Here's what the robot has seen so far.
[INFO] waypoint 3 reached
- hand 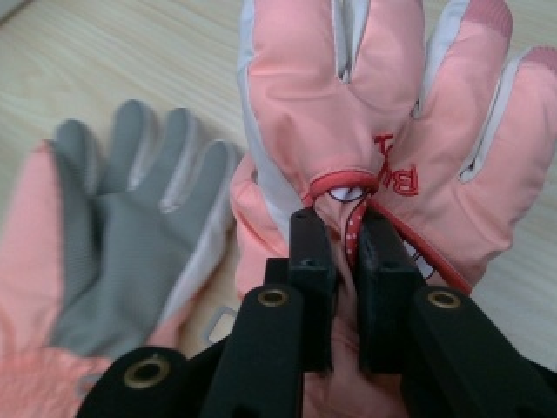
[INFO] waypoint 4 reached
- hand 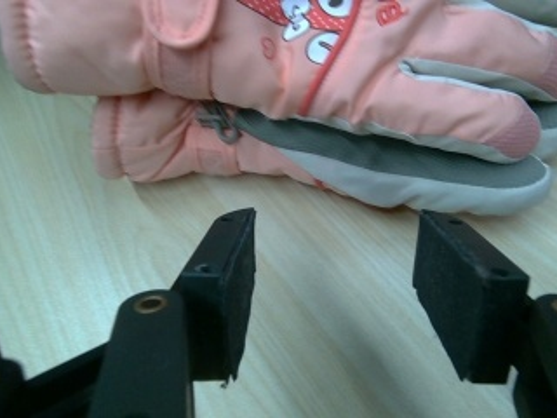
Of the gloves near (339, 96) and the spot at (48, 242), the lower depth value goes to the gloves near (339, 96).
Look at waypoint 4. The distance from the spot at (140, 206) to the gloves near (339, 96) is 11.0 cm.
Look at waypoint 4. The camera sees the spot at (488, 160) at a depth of 13.1 cm.
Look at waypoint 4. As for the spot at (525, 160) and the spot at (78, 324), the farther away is the spot at (78, 324).
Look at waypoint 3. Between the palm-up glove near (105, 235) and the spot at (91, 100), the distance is 14.3 cm.
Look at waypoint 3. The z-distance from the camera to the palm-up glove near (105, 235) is 19.0 cm.
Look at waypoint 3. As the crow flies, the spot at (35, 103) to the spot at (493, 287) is 33.4 cm.
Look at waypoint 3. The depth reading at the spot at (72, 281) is 17.7 cm.
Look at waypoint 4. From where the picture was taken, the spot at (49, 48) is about 12.2 cm away.
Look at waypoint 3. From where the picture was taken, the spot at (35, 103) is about 29.8 cm away.
